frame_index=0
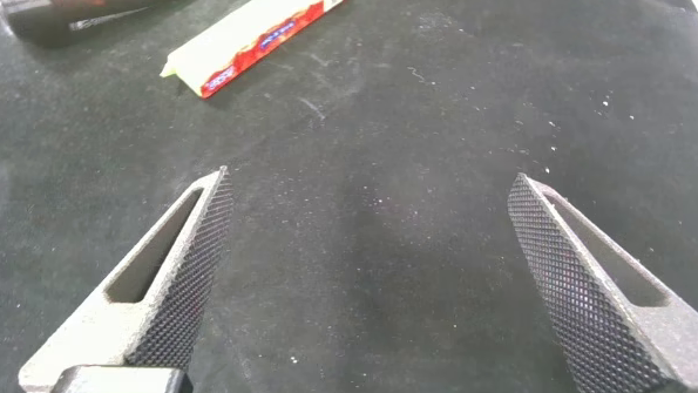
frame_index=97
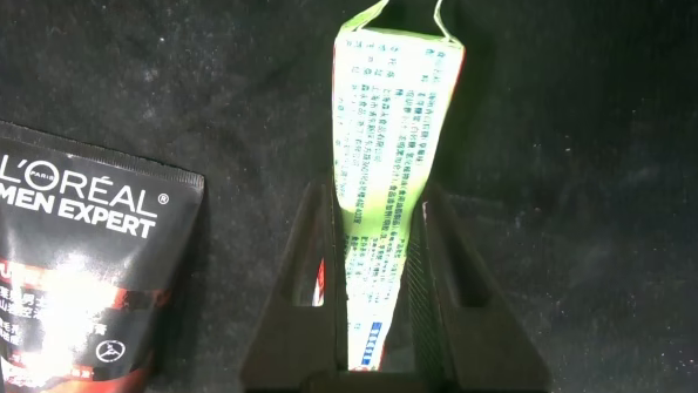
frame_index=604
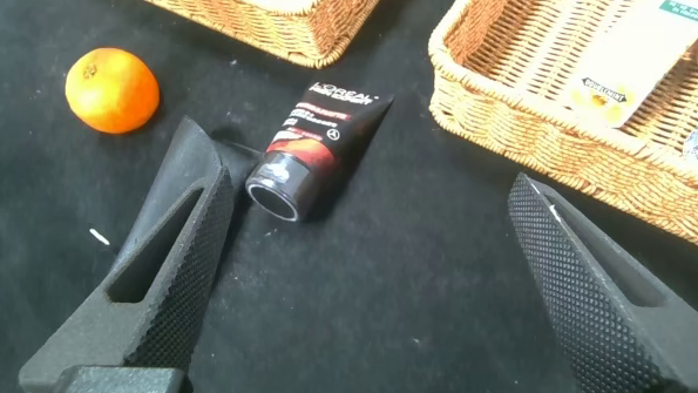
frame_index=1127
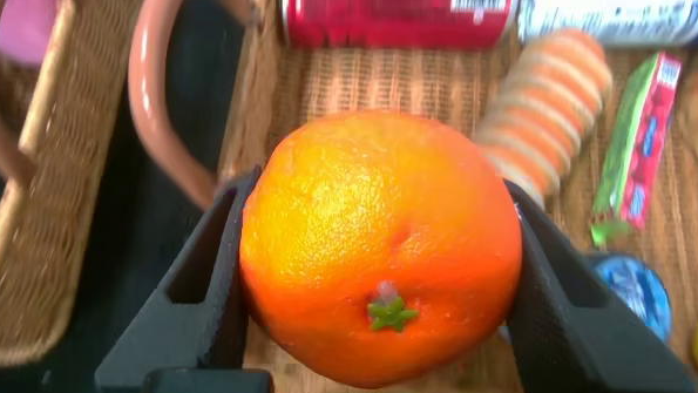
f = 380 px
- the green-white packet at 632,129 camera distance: 249 mm.
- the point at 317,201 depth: 82 mm.
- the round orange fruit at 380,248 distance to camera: 79 mm.
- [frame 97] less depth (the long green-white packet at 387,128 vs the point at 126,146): The long green-white packet at 387,128.
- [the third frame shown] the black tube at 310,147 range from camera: 270 mm.
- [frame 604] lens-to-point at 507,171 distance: 272 mm.
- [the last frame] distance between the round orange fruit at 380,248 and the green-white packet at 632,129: 252 mm.
